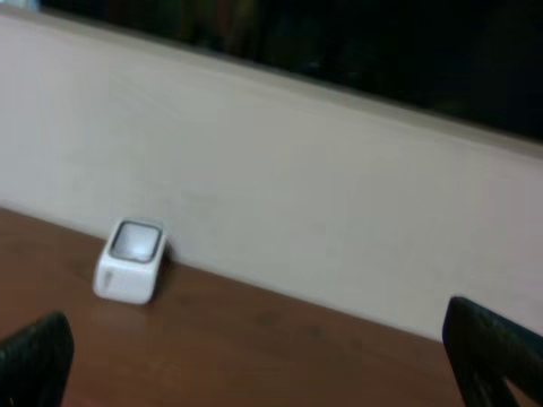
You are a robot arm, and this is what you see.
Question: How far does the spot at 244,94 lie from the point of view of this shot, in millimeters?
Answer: 588

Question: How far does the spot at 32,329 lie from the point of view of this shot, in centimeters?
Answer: 7.8

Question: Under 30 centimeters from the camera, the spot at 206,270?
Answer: nope

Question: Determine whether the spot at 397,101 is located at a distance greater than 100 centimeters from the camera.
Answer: nope

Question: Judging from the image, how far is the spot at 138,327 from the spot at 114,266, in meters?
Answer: 0.097

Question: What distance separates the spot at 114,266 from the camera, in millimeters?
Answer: 536

